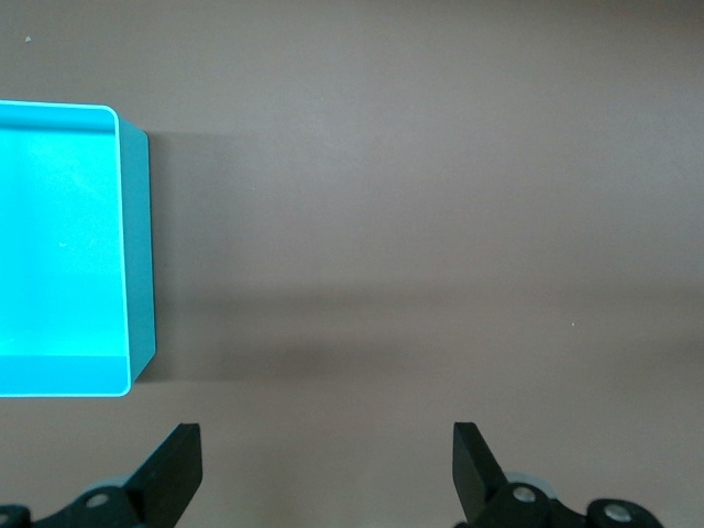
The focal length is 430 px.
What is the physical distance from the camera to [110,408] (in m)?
0.59

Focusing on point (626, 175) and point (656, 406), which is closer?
point (626, 175)

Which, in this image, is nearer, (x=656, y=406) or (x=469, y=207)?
(x=469, y=207)

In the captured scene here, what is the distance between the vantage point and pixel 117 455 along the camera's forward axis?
60.3 cm

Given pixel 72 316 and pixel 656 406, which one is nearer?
pixel 72 316

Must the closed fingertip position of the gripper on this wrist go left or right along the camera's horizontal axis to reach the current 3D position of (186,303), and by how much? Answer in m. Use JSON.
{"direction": "left", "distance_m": 0.216}

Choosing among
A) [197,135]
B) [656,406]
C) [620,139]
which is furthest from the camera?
[656,406]

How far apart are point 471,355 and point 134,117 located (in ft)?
1.80

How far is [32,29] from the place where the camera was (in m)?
0.50

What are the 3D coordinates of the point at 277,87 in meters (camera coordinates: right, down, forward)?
(-0.097, -0.226, 0.530)

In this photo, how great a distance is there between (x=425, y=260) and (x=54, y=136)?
491 millimetres

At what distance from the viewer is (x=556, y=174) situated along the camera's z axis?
578 mm

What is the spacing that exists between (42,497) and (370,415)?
0.48 m

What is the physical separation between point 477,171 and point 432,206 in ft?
0.25

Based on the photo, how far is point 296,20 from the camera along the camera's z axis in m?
0.52

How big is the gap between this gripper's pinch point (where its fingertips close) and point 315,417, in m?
0.48

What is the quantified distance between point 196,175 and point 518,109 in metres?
0.43

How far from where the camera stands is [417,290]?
59.3 centimetres

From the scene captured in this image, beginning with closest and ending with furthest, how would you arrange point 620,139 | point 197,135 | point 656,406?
point 197,135, point 620,139, point 656,406

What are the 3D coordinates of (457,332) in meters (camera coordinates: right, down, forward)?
(0.145, 0.091, 0.610)

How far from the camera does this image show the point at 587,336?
627mm

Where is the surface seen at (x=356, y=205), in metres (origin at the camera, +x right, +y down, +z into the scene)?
(0.002, -0.084, 0.565)

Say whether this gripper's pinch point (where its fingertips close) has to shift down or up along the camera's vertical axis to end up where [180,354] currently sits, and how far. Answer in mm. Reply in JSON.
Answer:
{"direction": "down", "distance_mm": 56}

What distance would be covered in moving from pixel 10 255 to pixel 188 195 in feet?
0.78

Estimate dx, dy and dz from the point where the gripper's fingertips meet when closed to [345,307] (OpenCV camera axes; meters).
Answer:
(-0.003, -0.009, 0.425)

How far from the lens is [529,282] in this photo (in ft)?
1.98

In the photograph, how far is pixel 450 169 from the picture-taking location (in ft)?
1.86
